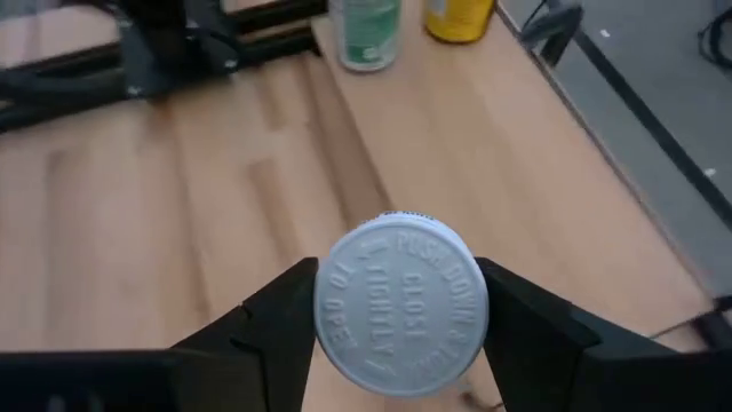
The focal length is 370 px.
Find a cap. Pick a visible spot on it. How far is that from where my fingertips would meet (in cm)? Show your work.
Where the fingertips would meet: at (398, 270), depth ≈ 10.9 cm
Cap: at (399, 308), depth ≈ 9.1 cm
Forward = object depth − fingertip depth = 9.1 − 10.9 = -1.8 cm
Right of the fingertips ≈ -0.2 cm
Down from the fingertips ≈ 0.6 cm
Total distance = √(forward² + right² + down²) = √((-1.8)² + (-0.2)² + 0.6²) = 1.9 cm
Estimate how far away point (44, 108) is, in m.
0.405
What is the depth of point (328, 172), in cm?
38.6
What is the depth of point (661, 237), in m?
0.304
